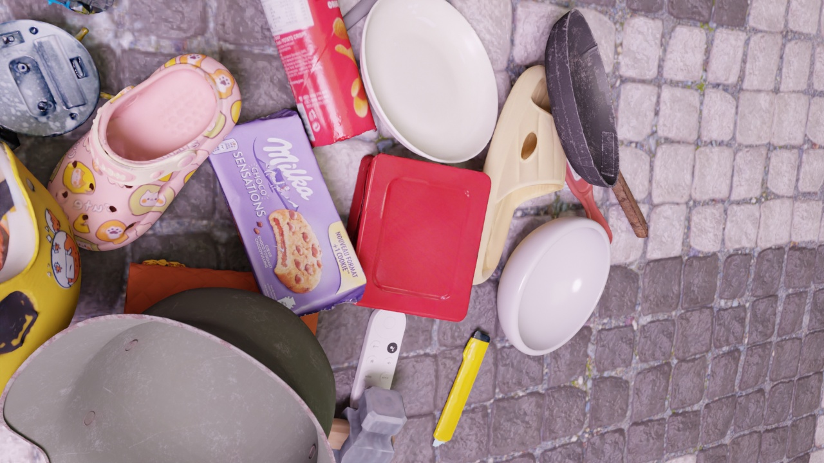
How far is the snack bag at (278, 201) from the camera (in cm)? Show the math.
Edge pixels: (246, 122), (324, 310)
Physical size across the view ≈ 18.9 cm
Size in pixels = √((324 - 246)² + (310 - 122)²) = 204 px
Focal length ≈ 590 px
Distance = focal length · physical size / size in pixels = 590 · 18.9 / 204 = 54.7 cm
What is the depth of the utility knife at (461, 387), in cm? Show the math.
Edge pixels: (482, 331), (439, 446)
Physical size across the view ≈ 15.2 cm
Size in pixels = √((482 - 439)² + (446 - 331)²) = 123 px
Distance = focal length · physical size / size in pixels = 590 · 15.2 / 123 = 72.9 cm
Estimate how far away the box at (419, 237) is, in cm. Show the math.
Edge pixels: (426, 161), (398, 312)
Physical size across the view ≈ 15.9 cm
Size in pixels = √((426 - 398)² + (312 - 161)²) = 154 px
Distance = focal length · physical size / size in pixels = 590 · 15.9 / 154 = 60.9 cm
